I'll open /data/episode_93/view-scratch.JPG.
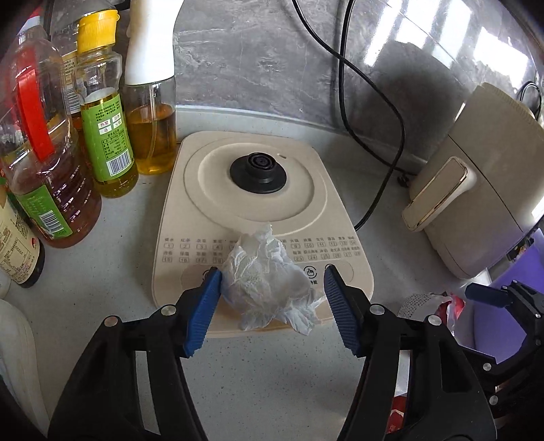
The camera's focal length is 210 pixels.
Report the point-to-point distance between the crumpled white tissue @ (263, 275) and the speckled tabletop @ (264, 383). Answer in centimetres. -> 8.5 cm.
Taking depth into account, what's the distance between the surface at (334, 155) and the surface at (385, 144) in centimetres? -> 10.5 cm.
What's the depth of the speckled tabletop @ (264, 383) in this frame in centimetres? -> 11.2 cm.
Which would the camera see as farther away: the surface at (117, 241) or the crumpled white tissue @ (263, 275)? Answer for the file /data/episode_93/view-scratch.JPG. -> The surface at (117, 241).
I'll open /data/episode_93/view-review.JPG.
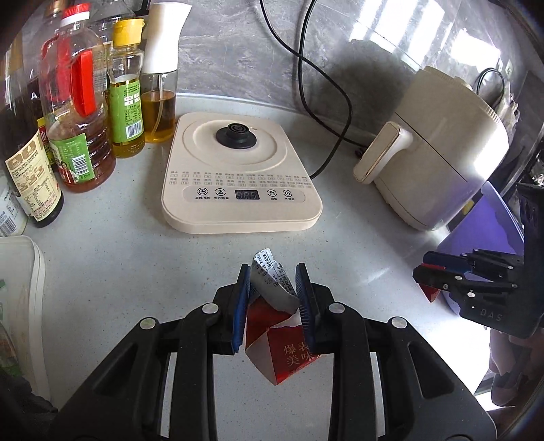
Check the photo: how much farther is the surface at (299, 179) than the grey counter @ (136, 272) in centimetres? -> 9.8 cm.
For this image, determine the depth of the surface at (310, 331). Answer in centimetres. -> 6.9 cm.
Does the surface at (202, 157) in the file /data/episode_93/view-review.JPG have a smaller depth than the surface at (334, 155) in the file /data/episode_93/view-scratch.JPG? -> Yes.
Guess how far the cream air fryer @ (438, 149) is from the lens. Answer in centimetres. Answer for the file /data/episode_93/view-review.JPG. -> 21.6 cm.
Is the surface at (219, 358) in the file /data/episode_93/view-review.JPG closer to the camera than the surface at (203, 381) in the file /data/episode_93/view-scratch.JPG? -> No.
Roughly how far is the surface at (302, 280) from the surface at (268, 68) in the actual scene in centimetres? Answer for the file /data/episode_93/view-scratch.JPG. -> 22.9 cm.
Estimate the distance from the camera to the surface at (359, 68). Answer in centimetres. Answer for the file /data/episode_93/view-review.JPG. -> 28.6 cm.
